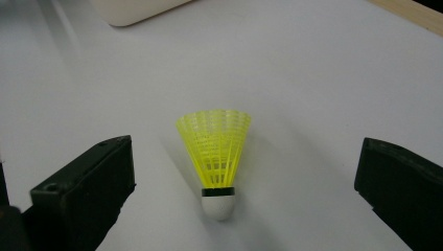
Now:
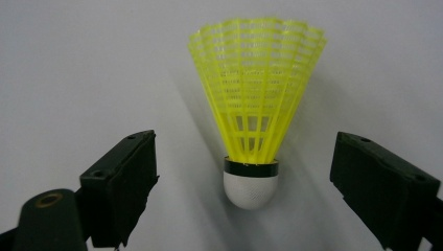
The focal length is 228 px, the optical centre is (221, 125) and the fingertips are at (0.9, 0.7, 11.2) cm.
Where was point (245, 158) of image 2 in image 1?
[214, 185]
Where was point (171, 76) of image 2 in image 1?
[161, 142]
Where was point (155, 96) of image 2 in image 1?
[150, 155]
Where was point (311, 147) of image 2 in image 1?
[255, 178]
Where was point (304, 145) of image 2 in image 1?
[251, 178]
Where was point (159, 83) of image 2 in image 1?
[152, 146]
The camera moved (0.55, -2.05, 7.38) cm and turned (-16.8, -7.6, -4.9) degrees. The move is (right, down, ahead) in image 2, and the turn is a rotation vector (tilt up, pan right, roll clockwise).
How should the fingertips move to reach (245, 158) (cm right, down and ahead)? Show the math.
Same point in image 1: (214, 185)
Lens distortion: small
Without the rotation = (214, 185) rotated by (16.8, 7.6, 4.9) degrees = (242, 117)
Disparity in y = 117 - 158 = -41 px
Pixels from centre = 117 - 125 = -8 px
Depth = (focal length × move down - pixels from centre × move ahead) / disparity = (228 × (-2.05) - (-8) × 7.38) / (-41) = (-467.4 - (-59.04)) / (-41) = -408.36 / (-41) = 10.0 cm
Right of the camera = (x - centre x) × depth / focal length = (245 - 221) × 10.0 / 228 = 1.1 cm
Down from the camera = (y - centre y) × depth / focal length = (158 - 125) × 10.0 / 228 = 1.4 cm
Offset = (right, down, depth) - fingertips = (1.1, 1.4, 10.0) - (0.9, 0.7, 11.2) = (0.2, 0.7, -1.2) cm
Between the fingers? yes
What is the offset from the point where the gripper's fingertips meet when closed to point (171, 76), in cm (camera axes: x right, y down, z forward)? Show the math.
Same point in image 1: (161, 142)
Lens distortion: small
Without the rotation = (161, 142) rotated by (16.8, 7.6, 4.9) degrees = (193, 71)
Disparity in x = 193 - 171 = 22 px
Pixels from centre = 193 - 221 = -28 px
Depth = (focal length × move right - pixels from centre × move ahead) / disparity = (228 × 0.55 - (-28) × 7.38) / 22 = (125.4 - (-206.64)) / 22 = 332.04 / 22 = 15.1 cm
Right of the camera = (x - centre x) × depth / focal length = (171 - 221) × 15.1 / 228 = -3.3 cm
Down from the camera = (y - centre y) × depth / focal length = (76 - 125) × 15.1 / 228 = -3.2 cm
Offset = (right, down, depth) - fingertips = (-3.3, -3.2, 15.1) - (0.9, 0.7, 11.2) = (-4.2, -3.9, 3.9) cm
Between the fingers? no
